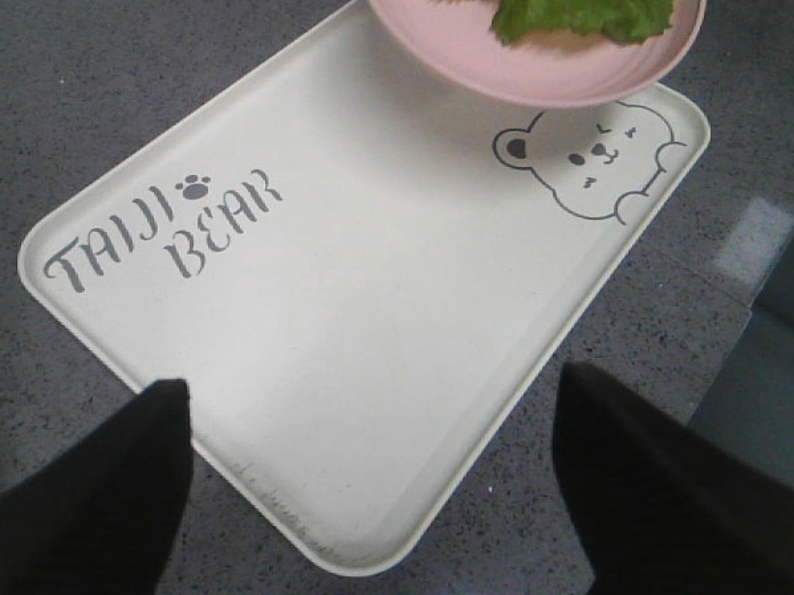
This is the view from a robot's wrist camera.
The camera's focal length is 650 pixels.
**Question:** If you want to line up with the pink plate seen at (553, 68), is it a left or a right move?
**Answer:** For the pink plate seen at (553, 68), it's right.

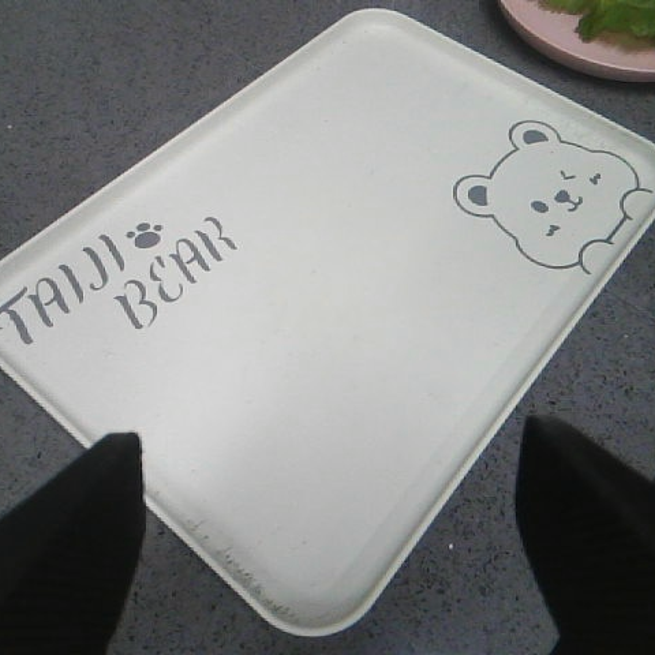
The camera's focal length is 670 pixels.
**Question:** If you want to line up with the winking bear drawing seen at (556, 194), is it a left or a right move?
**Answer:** For the winking bear drawing seen at (556, 194), it's right.

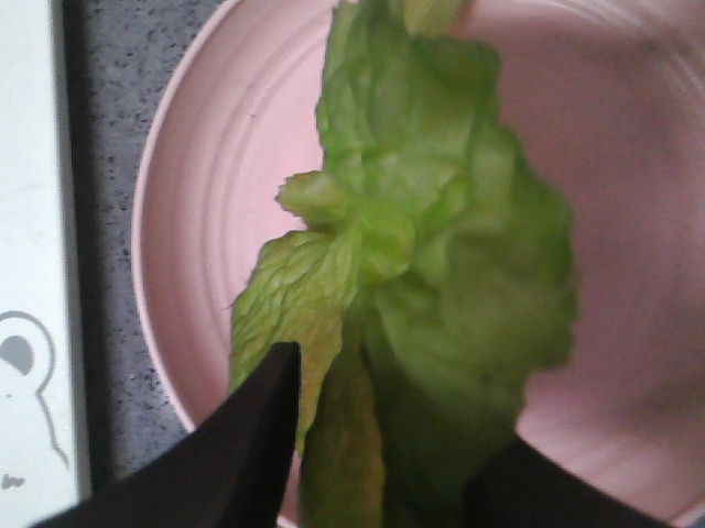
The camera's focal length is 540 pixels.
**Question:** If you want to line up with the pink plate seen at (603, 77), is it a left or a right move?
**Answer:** For the pink plate seen at (603, 77), it's right.

